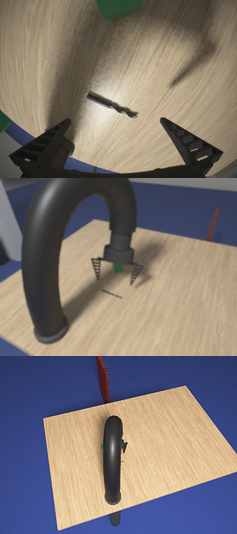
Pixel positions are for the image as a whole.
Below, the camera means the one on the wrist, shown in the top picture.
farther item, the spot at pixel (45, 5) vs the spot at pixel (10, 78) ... the spot at pixel (10, 78)
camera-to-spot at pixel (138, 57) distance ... 12.1 cm
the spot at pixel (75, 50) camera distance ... 12.5 cm
